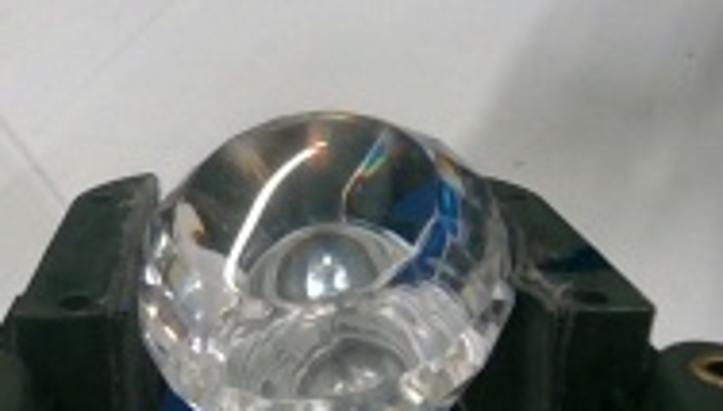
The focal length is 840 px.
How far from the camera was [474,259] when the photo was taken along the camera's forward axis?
86 millimetres

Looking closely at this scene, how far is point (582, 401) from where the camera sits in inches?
3.34

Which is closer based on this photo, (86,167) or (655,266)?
(655,266)

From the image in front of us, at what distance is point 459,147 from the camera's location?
33.0 centimetres

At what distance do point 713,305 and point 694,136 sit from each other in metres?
0.086

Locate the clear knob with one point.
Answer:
(324,270)

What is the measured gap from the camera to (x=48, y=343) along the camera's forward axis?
7.6 centimetres

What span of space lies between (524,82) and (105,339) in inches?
11.98

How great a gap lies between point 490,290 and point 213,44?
13.94 inches

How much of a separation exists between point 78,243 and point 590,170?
0.811 ft

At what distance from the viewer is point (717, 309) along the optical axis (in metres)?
0.255

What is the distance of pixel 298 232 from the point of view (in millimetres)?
85

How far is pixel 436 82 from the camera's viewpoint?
0.368 meters

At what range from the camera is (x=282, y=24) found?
0.426 m

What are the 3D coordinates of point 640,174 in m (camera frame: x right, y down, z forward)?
(0.096, -0.010, 0.307)

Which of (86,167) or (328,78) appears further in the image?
(328,78)

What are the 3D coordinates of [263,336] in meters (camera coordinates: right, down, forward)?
(-0.010, 0.013, 0.080)

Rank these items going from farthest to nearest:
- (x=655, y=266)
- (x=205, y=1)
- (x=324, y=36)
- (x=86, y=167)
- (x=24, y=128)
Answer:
(x=205, y=1)
(x=324, y=36)
(x=24, y=128)
(x=86, y=167)
(x=655, y=266)
